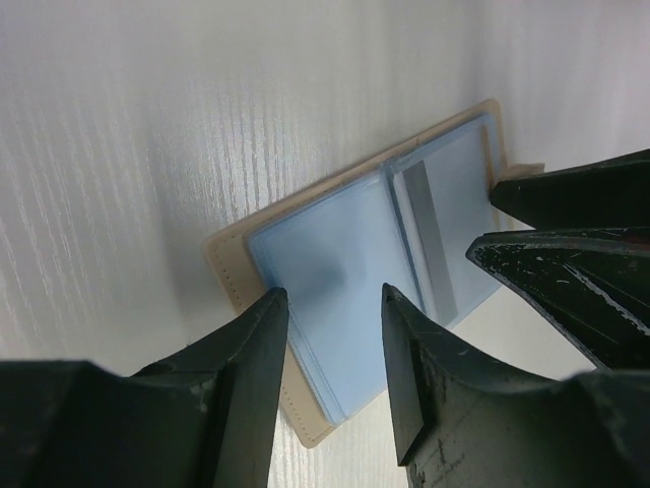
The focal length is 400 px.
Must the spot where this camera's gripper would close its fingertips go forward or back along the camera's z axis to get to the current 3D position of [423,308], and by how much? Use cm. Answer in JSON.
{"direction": "forward", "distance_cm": 4.4}

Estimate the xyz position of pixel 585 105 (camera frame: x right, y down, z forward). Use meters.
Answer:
(0.158, -0.086, 0.243)

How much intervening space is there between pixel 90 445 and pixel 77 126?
0.100 m

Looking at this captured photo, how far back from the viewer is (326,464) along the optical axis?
0.626ft

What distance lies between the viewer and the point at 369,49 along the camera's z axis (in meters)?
0.153

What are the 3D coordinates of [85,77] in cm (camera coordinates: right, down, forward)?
(-6.7, -4.6, 10.7)

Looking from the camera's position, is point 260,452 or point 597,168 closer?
point 260,452

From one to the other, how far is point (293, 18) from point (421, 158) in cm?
7.6

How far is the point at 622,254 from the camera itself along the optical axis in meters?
0.131

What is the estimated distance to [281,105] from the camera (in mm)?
139

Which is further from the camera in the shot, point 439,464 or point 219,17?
point 219,17

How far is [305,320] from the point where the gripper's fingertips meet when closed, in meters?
0.018

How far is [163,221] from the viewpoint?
4.97 inches

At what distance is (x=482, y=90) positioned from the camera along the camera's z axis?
19.2 cm

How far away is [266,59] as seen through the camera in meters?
0.133

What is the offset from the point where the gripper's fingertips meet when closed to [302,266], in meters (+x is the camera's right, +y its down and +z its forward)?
(-0.012, -0.011, 0.003)

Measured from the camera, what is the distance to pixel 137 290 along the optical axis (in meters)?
0.127

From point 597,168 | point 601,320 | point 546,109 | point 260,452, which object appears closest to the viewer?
point 260,452

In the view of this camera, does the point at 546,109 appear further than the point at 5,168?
Yes

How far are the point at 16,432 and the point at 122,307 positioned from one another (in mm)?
103

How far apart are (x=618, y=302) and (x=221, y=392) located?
141 mm

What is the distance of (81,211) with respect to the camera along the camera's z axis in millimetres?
114

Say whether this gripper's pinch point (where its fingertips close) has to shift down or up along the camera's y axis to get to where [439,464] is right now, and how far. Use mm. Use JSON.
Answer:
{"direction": "down", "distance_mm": 21}

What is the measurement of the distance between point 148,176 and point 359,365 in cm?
11.8

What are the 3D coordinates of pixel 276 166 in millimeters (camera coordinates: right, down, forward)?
(-19, -28, 143)

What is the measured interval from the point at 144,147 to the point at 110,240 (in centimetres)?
3.0

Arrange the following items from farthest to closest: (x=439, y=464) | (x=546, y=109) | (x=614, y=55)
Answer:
1. (x=614, y=55)
2. (x=546, y=109)
3. (x=439, y=464)
